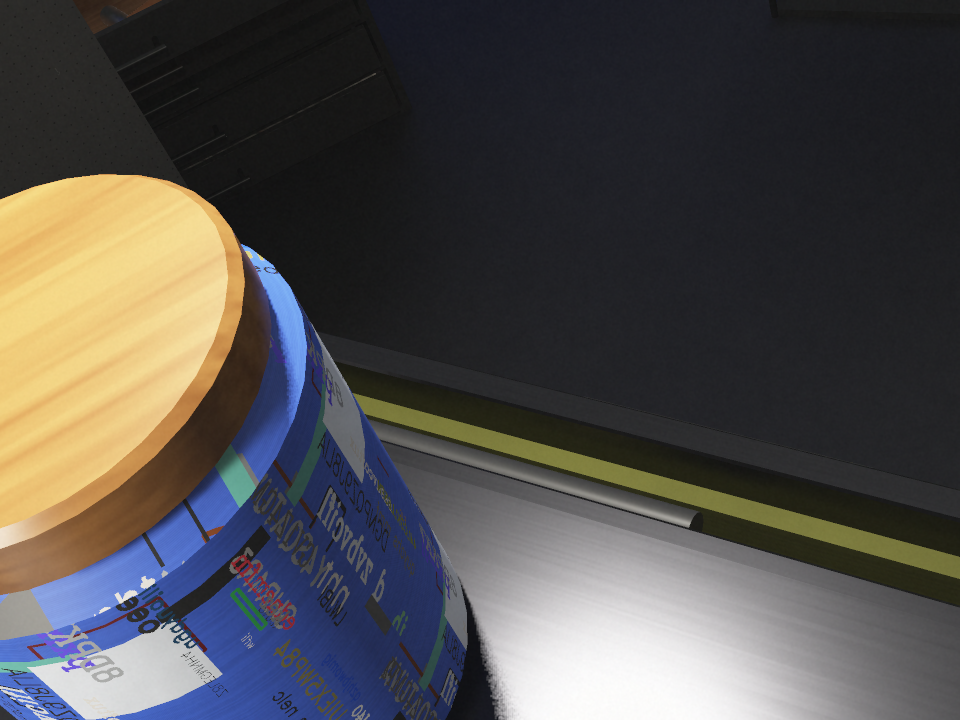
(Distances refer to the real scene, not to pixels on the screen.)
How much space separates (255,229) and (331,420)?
203.3 cm

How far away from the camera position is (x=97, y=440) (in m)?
0.219

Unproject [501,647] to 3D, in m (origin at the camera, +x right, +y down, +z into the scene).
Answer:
(0.005, 0.062, 0.315)

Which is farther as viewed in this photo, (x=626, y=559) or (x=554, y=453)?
(x=554, y=453)

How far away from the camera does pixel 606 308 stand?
1.938 metres

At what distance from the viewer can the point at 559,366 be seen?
1.899m

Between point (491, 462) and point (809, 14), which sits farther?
point (809, 14)

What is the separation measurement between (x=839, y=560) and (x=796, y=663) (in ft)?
0.735

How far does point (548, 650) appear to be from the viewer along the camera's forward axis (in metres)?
0.311

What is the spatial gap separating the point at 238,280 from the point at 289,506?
0.124 ft

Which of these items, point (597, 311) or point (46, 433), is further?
point (597, 311)

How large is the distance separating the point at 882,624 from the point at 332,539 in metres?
0.116

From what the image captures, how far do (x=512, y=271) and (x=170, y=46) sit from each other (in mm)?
547

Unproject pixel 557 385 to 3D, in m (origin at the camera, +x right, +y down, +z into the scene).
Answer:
(0.100, 0.033, 1.880)

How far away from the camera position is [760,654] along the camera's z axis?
0.296m

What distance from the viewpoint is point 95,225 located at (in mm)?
252

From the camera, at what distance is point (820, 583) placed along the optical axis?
317 mm

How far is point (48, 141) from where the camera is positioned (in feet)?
3.174

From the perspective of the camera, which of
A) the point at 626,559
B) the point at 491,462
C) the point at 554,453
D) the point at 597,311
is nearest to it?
the point at 626,559

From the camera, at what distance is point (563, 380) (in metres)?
1.882

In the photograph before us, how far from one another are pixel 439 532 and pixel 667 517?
89mm

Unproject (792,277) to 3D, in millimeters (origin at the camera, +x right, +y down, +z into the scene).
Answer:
(402, -106, 1879)

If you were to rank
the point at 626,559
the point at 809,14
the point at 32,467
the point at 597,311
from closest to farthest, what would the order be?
the point at 32,467, the point at 626,559, the point at 597,311, the point at 809,14
